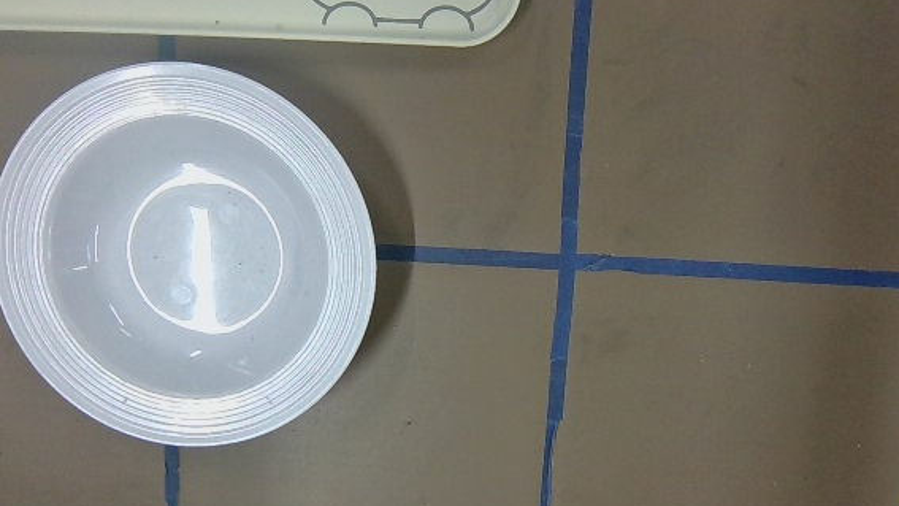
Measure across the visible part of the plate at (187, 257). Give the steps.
Physical size ~ 22.1 cm
Edges: (187, 64), (187, 444)
Apparent size = 444 - 64 = 380 px
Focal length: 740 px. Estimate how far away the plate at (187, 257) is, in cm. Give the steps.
Distance = focal length * physical size / apparent size = 740 * 22.1 / 380 = 43.0 cm
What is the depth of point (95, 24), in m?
0.428
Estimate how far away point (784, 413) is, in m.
0.465
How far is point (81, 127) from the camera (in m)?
0.411
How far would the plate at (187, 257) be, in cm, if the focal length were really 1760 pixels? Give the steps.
Distance = focal length * physical size / apparent size = 1760 * 22.1 / 380 = 102.4 cm
